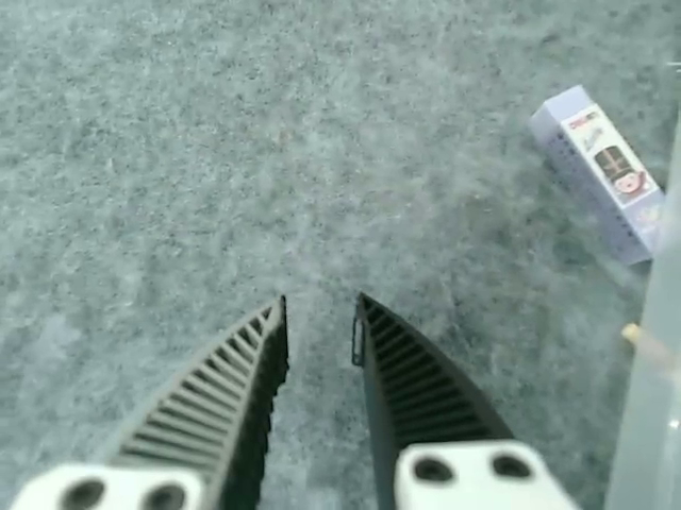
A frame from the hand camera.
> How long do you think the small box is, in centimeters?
From one end to the other, the small box is roughly 6.1 cm.
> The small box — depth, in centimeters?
In this image, the depth of the small box is roughly 16.1 cm.
